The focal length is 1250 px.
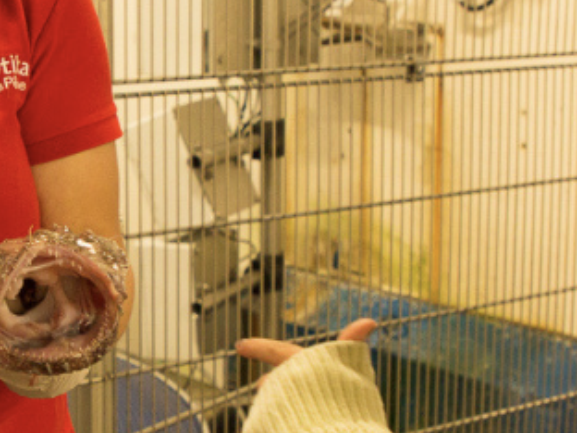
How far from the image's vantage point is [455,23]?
262 cm

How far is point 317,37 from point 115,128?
1.03 m

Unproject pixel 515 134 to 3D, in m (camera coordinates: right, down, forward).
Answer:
(0.49, -0.18, 2.67)

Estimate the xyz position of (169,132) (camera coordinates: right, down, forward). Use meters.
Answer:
(-0.21, -0.15, 2.26)

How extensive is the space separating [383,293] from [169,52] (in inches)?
29.1

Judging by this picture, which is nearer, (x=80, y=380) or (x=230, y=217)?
(x=80, y=380)

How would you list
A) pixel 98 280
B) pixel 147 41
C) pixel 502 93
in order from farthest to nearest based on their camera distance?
pixel 502 93
pixel 147 41
pixel 98 280

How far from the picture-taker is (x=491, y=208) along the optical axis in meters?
2.68

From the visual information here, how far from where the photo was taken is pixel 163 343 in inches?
95.0

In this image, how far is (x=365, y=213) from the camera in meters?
2.53

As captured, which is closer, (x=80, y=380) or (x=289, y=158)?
(x=80, y=380)

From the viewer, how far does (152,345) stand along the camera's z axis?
7.89 feet

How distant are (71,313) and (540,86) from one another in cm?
174

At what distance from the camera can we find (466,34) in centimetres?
261

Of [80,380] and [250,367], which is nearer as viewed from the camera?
[80,380]

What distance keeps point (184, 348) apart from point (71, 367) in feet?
4.20

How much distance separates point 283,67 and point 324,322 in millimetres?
560

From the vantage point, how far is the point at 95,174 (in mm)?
1374

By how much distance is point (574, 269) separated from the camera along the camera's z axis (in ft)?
9.47

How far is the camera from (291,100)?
2406mm

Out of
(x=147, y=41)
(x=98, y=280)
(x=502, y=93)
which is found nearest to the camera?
(x=98, y=280)

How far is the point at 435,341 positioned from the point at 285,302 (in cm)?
37

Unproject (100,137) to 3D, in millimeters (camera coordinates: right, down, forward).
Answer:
(-207, -87, 1381)
